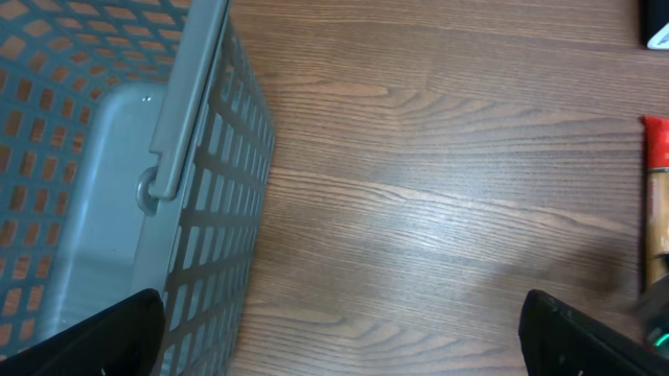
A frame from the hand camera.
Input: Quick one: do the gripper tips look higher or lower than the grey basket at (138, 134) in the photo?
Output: lower
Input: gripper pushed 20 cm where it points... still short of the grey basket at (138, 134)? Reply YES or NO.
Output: YES
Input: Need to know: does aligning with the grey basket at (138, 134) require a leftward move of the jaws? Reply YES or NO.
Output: YES
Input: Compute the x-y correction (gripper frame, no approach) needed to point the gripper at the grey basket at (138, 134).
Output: left 26.0 cm, down 5.8 cm
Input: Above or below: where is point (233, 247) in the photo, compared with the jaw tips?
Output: above
